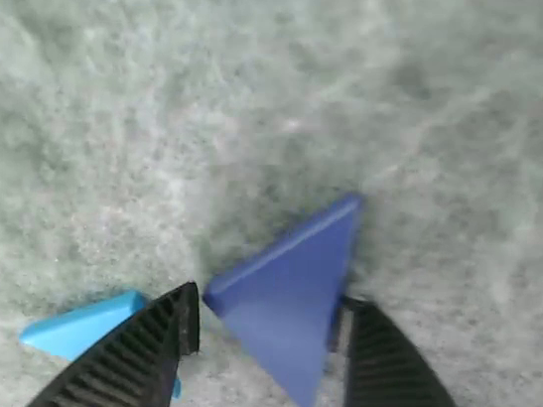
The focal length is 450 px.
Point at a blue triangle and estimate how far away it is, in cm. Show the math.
Location: (277, 300)
Edges: (216, 276), (336, 305)
Size in pixels = sqrt((336 - 216)^2 + (305 - 276)^2) = 123 px
Real size: about 3.1 cm
Distance from the camera = focal length * real size / size in pixels = 450 * 3.1 / 123 = 11.3 cm
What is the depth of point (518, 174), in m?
0.101
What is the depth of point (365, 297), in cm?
12.2
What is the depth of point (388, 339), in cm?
10.2
